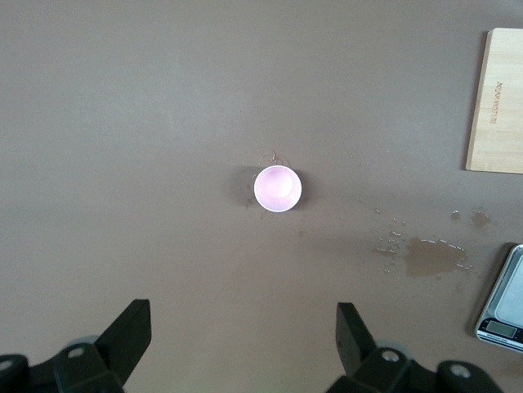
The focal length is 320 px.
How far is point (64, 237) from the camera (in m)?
0.635
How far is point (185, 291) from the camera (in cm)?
64.3
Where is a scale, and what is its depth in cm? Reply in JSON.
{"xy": [500, 323], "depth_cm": 60.1}
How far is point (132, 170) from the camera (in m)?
0.607
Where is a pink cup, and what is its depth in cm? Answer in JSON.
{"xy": [276, 184], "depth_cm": 59.4}
